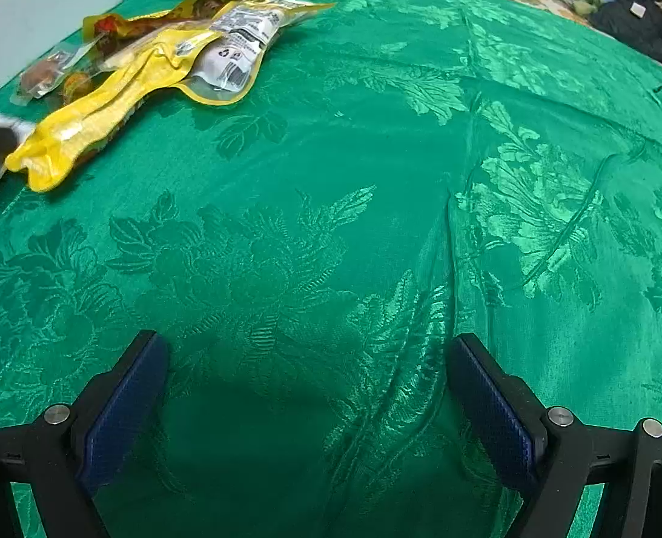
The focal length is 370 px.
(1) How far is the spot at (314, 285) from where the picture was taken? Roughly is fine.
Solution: 133 mm
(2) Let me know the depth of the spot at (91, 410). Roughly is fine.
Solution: 69 mm
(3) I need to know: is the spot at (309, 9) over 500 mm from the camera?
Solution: no
